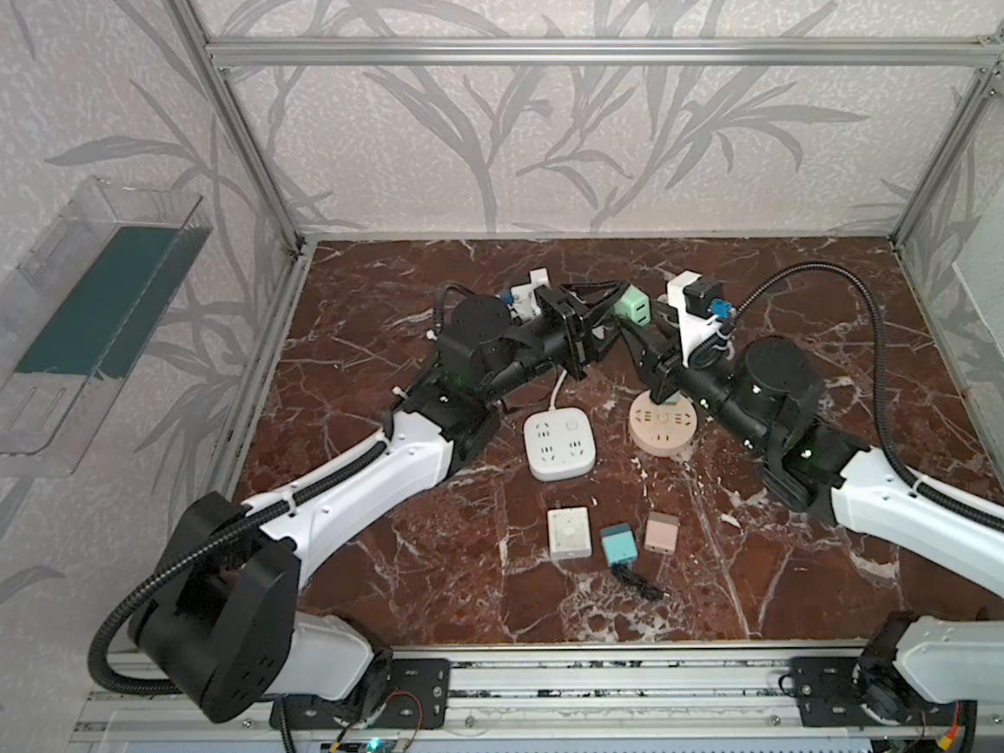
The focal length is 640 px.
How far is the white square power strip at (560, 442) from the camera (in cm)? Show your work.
Physical span ≈ 10.4 cm
Edge pixels: (554, 407), (567, 477)
Apparent span = √((567 - 554)² + (477 - 407)²) = 71 px
Depth = focal length × physical span / apparent span = 640 × 10.4 / 71 = 93.7 cm
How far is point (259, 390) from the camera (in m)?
1.051
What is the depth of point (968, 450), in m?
0.962
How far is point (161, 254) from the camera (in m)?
0.711
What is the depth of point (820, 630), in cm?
80.4
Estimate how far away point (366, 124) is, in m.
1.089
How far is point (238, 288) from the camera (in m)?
1.109
